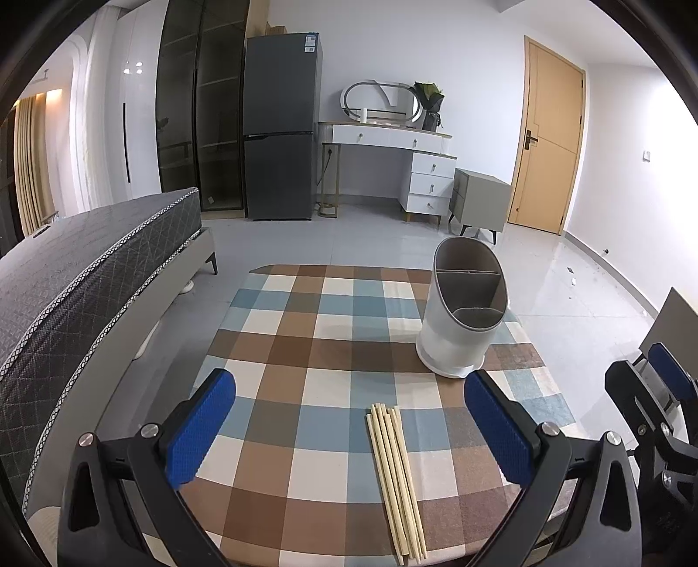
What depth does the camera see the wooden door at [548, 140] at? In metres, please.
~1.81 m
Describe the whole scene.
A table with a brown, blue and cream checked top stands in a bright room, with a white divided container and several pale sticks on it. A bed with a dark grey mattress is on the left, and a dark fridge, a white dressing table and a wooden door are at the back. Black gripper parts with blue pads show at the bottom of the view.
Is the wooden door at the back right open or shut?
The wooden door is shut.
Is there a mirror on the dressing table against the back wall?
Yes, there is.
